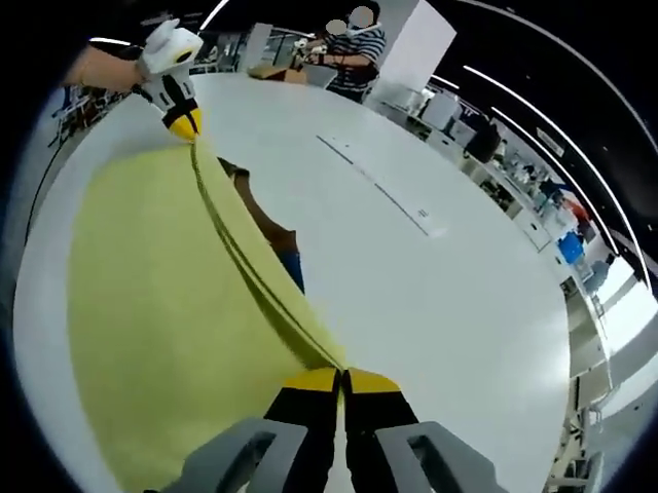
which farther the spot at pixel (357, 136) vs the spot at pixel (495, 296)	The spot at pixel (357, 136).
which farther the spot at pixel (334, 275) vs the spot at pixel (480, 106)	The spot at pixel (480, 106).
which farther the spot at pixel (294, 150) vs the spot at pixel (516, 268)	The spot at pixel (516, 268).
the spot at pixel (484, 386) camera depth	15.3cm.
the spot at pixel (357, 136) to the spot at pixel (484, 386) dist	52.3cm.
